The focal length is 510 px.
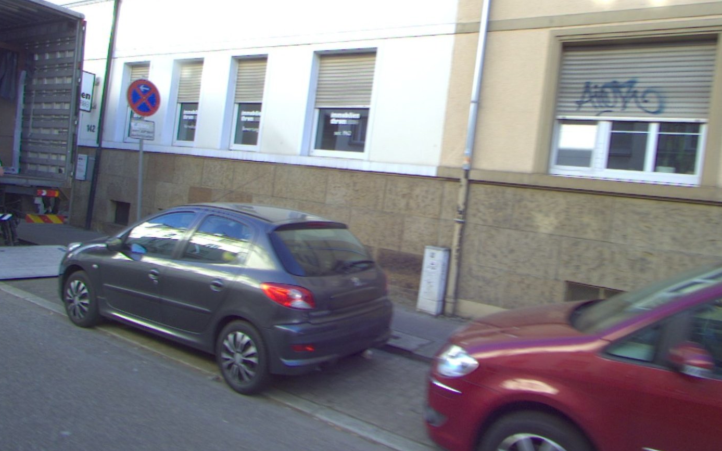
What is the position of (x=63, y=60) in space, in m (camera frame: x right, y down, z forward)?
(-5.18, -2.77, 9.32)

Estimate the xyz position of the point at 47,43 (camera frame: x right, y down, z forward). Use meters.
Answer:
(-5.68, -3.19, 9.72)

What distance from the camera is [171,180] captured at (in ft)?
36.0

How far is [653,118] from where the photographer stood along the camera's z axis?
6092mm

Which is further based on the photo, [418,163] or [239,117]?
[239,117]

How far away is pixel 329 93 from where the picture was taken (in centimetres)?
896

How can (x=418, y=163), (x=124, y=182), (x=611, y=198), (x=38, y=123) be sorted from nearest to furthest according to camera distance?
(x=611, y=198) → (x=418, y=163) → (x=38, y=123) → (x=124, y=182)

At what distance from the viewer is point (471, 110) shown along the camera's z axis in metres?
7.08

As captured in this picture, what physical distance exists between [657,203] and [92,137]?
1226cm

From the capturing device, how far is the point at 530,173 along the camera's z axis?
6738 millimetres

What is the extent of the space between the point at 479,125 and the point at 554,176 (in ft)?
4.09

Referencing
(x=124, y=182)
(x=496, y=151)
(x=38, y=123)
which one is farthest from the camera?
(x=124, y=182)

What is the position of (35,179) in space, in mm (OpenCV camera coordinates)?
(-5818, -801, 9640)

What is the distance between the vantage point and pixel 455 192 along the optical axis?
23.9ft

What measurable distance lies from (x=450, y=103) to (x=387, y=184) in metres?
1.53

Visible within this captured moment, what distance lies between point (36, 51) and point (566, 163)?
9595 mm

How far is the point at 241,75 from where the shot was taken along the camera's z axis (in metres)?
10.2

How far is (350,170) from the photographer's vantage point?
8.33 m

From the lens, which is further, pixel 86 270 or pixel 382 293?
pixel 86 270

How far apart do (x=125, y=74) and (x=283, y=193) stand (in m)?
5.89

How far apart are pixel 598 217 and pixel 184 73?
894 centimetres

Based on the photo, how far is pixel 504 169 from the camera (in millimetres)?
6956

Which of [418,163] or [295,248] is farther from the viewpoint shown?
[418,163]
